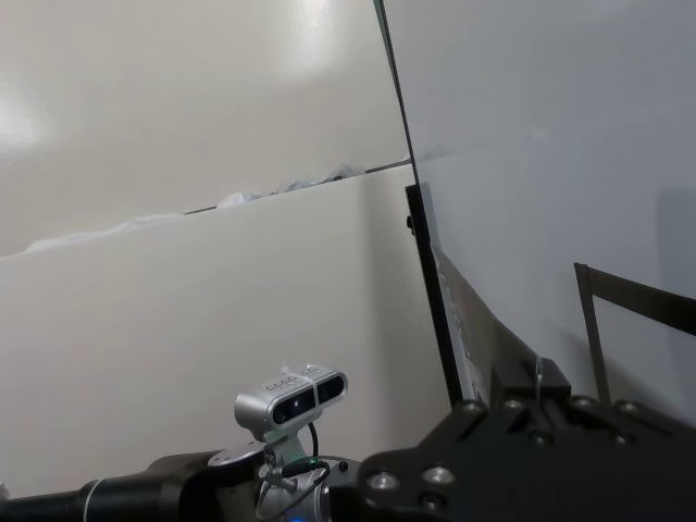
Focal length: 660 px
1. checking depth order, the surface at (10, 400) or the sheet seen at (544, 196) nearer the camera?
sheet seen at (544, 196)
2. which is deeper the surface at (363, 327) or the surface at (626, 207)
surface at (363, 327)
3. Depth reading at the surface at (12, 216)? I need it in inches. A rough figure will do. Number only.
48
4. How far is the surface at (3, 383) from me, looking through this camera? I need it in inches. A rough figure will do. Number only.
44
